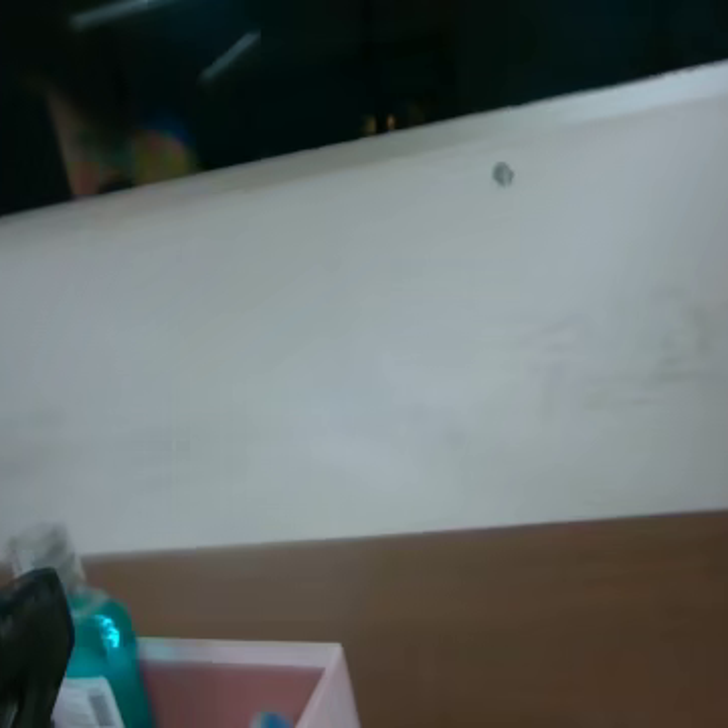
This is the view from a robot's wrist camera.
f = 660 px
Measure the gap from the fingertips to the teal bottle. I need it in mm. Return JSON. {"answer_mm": 330}
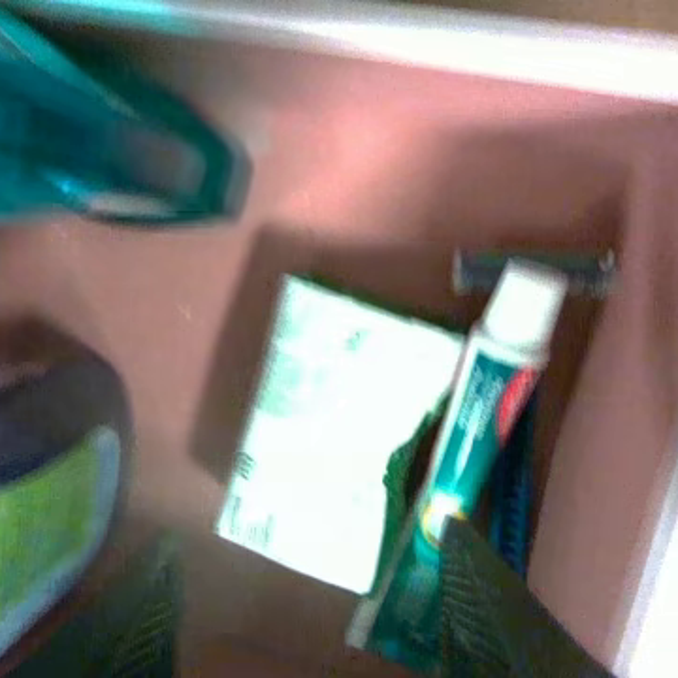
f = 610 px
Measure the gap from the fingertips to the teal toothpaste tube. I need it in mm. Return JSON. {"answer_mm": 114}
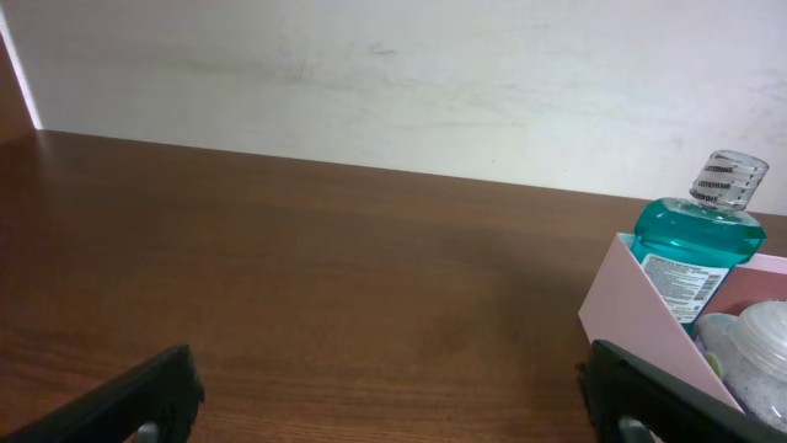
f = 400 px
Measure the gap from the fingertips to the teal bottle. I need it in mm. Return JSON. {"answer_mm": 279}
